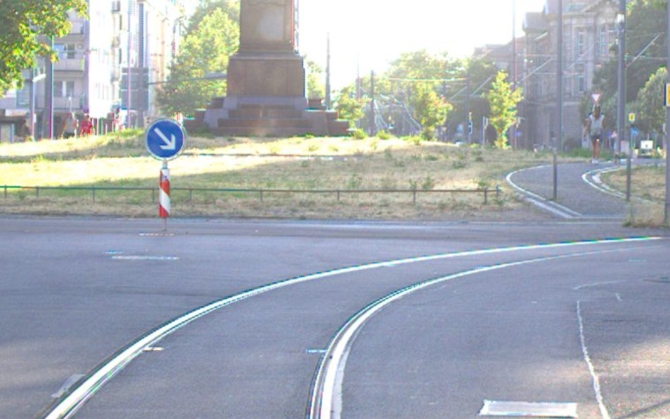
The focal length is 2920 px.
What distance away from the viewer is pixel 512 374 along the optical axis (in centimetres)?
1944

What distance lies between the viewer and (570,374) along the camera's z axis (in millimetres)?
19542

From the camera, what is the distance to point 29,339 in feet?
70.7

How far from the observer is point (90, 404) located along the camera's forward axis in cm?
1703

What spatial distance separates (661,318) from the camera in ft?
85.3

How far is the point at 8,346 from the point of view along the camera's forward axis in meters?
20.7

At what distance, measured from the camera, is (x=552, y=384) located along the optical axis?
61.5 feet

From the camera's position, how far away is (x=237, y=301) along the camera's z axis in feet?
89.4
